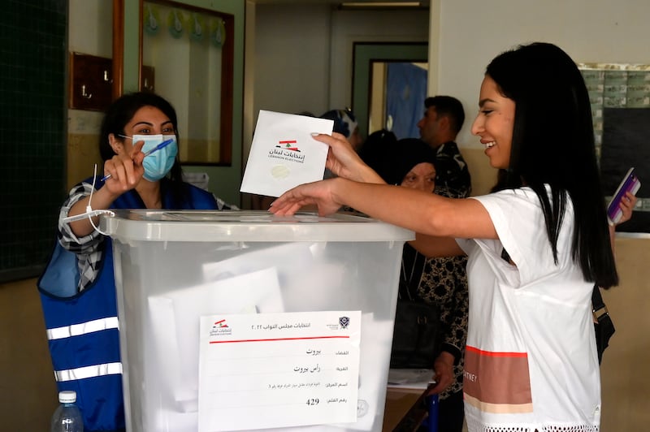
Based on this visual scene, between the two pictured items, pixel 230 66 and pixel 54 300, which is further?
pixel 230 66

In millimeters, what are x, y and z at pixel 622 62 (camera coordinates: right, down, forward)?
(1253, -648, 3281)

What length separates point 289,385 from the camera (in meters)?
1.08

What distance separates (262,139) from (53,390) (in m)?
2.01

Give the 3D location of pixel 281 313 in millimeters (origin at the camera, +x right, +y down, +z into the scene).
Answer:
(-59, 132, 1061)

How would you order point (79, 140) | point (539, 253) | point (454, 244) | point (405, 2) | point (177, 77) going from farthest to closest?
point (405, 2) → point (177, 77) → point (79, 140) → point (454, 244) → point (539, 253)

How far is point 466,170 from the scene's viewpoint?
10.7 ft

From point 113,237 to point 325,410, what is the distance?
1.27 ft

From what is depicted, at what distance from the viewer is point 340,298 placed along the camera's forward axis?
3.63 feet

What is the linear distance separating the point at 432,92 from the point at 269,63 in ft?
7.19

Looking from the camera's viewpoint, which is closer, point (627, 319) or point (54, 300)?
point (54, 300)

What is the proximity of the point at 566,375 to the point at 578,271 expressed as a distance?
0.18 meters

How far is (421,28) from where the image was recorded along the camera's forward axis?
5.23m

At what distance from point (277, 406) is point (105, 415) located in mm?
517

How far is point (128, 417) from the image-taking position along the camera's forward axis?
1155mm

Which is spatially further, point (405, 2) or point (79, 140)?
point (405, 2)

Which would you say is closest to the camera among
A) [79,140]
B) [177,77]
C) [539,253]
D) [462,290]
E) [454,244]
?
[539,253]

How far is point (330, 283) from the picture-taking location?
1.10 metres

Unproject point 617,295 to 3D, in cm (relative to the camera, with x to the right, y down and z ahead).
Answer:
(124, 34, 331)

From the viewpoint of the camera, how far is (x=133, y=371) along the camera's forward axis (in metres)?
1.07

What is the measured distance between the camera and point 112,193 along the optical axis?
1.35 metres

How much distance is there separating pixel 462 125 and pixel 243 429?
8.42 feet

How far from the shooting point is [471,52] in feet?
11.1
